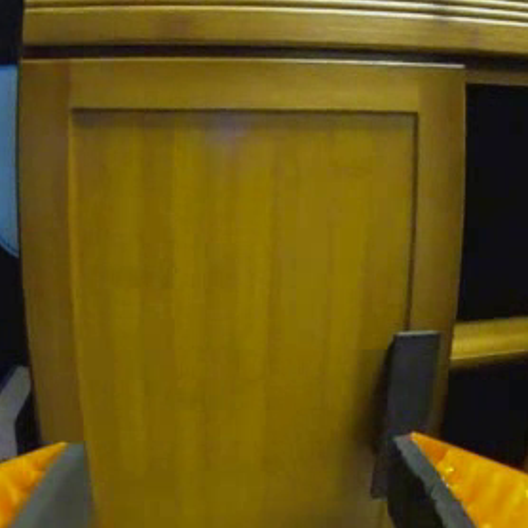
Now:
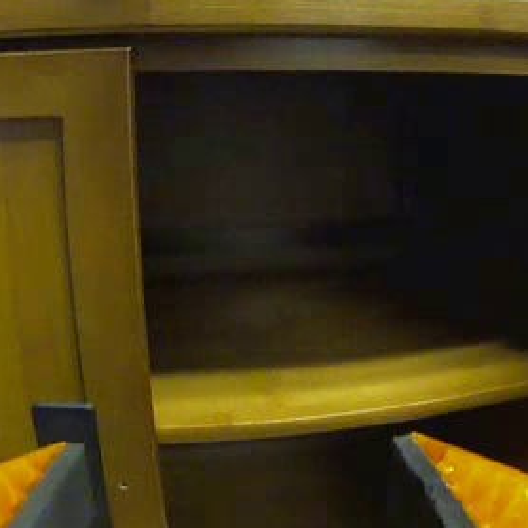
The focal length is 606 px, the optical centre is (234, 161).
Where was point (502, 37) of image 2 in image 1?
out of view
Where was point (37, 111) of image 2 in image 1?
[399, 107]
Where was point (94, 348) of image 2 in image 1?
[420, 294]
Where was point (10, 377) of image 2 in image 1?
[348, 322]
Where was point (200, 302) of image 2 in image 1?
hidden
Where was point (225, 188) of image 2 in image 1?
hidden
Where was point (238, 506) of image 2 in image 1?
hidden
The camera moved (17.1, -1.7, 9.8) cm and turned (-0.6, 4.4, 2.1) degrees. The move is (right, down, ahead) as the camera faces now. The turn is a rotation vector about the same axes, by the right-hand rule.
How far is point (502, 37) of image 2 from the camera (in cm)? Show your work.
Same point in image 1: out of view, so can't triangulate
Estimated depth ≈ 30.8 cm
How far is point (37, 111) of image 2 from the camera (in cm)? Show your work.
Same point in image 1: (399, 107)
Lens distortion: too large to triangulate
Estimated depth ≈ 28.3 cm
